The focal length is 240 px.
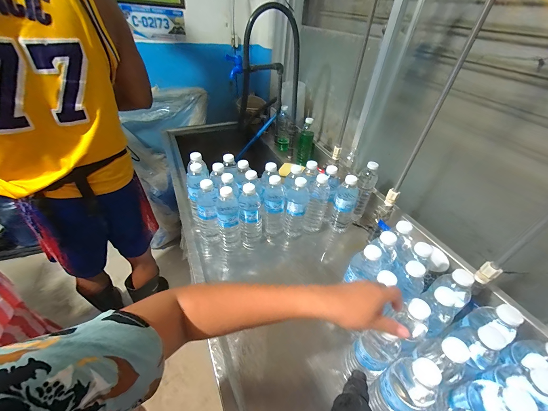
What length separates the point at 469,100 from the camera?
0.571 m

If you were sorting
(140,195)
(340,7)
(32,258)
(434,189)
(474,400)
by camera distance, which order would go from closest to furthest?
1. (474,400)
2. (434,189)
3. (140,195)
4. (340,7)
5. (32,258)

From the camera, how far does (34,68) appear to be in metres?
0.520

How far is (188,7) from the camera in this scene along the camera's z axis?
1155mm

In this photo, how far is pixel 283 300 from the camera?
31.6 centimetres

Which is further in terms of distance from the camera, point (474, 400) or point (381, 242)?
point (381, 242)

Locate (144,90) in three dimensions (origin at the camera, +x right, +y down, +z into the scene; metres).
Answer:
(-0.448, -0.398, 0.814)

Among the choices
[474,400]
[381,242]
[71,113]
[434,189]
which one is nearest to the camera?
[474,400]

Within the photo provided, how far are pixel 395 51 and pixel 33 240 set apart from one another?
220.5cm

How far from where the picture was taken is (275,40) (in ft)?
4.170

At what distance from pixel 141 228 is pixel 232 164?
585mm

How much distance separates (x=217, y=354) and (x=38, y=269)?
167.7 cm

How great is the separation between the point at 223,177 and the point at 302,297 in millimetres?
415

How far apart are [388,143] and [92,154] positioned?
92.6cm

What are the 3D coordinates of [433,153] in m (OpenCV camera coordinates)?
(0.452, -0.146, 0.668)

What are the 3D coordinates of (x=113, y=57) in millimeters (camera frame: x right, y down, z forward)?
(-440, -406, 647)

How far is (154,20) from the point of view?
1.150 metres

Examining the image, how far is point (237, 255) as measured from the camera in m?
0.700

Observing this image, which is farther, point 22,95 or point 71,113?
point 71,113

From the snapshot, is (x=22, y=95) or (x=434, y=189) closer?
(x=22, y=95)

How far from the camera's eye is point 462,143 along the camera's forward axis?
611 millimetres

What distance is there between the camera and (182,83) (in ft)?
4.275

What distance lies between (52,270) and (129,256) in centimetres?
85.9
